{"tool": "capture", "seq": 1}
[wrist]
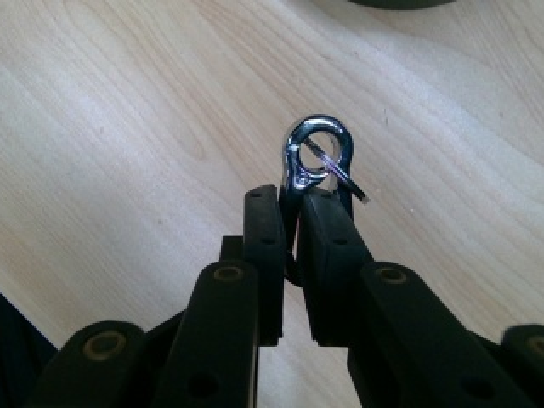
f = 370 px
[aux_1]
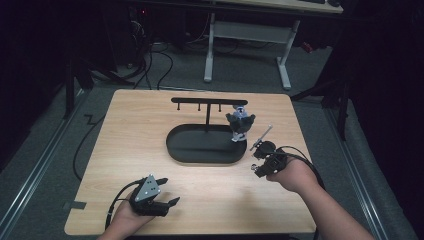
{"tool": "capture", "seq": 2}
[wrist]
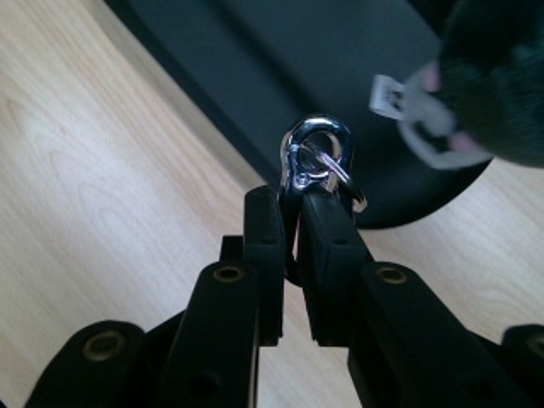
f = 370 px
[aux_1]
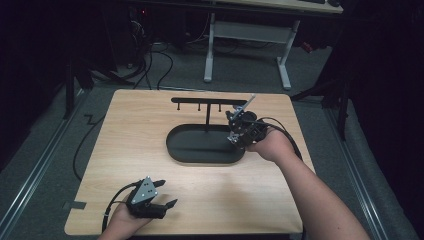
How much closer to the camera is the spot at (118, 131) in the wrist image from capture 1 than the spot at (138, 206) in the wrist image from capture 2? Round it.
0.05 m.
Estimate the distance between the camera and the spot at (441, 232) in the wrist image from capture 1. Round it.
0.19 m.
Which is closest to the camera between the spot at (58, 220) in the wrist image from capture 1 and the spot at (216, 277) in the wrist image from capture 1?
The spot at (216, 277) in the wrist image from capture 1.
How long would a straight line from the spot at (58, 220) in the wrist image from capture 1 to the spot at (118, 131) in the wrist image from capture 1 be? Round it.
0.06 m.
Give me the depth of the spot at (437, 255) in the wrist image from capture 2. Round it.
0.24 m.
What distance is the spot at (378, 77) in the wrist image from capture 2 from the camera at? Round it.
0.23 m.
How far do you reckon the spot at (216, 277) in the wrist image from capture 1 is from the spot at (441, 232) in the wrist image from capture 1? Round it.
0.16 m.
